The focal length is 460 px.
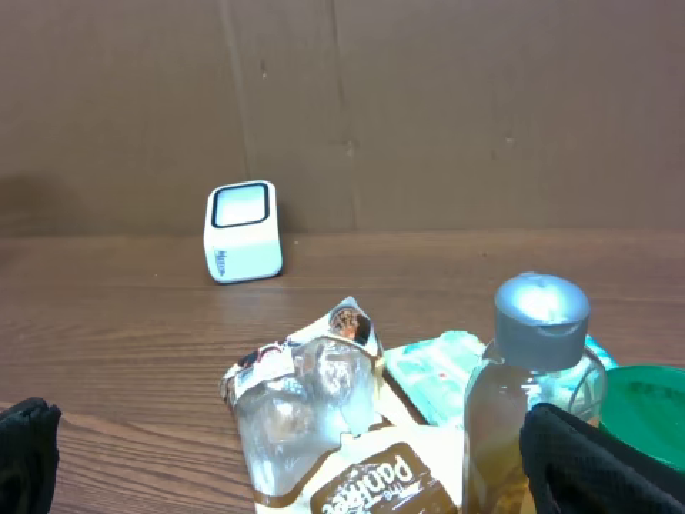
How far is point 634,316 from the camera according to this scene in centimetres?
41.4

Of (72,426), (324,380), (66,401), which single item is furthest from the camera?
(66,401)

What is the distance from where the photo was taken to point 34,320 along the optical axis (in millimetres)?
519

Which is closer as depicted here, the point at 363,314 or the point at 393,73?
the point at 363,314

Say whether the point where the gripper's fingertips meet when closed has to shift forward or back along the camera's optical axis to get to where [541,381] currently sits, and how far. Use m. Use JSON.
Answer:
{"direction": "forward", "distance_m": 0.085}

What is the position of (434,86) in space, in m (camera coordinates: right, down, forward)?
(0.105, -0.197, 0.544)

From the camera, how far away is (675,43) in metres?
0.478

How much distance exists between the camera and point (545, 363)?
0.174 m

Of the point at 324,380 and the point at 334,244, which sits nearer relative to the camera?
the point at 324,380

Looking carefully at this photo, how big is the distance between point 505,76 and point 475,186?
5.07 inches

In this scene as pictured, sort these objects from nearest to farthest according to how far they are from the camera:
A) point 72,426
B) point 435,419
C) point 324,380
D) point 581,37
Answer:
point 435,419 < point 324,380 < point 72,426 < point 581,37

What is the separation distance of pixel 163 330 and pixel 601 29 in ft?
1.772

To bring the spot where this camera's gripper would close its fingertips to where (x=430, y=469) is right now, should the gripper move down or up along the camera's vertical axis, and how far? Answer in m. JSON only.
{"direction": "down", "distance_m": 0.083}

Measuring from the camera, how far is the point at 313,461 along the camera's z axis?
0.889ft

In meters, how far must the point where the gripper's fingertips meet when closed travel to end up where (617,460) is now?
0.054

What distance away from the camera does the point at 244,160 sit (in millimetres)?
645

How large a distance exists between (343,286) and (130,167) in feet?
1.370

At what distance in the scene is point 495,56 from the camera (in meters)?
0.515

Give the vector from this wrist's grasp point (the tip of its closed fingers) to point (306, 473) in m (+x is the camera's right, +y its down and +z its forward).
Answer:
(-0.013, 0.090, 0.172)

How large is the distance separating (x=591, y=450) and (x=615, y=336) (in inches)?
14.35

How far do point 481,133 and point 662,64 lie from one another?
177 millimetres

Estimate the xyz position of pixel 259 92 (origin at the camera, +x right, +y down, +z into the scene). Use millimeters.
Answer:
(-109, -214, 594)

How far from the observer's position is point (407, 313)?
1.483ft

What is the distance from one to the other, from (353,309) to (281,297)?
149mm

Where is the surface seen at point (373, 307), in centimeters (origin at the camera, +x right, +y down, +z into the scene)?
(2.9, 5.1, 46.9)

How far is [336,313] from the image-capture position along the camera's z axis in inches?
15.10

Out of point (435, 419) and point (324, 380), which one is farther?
point (324, 380)
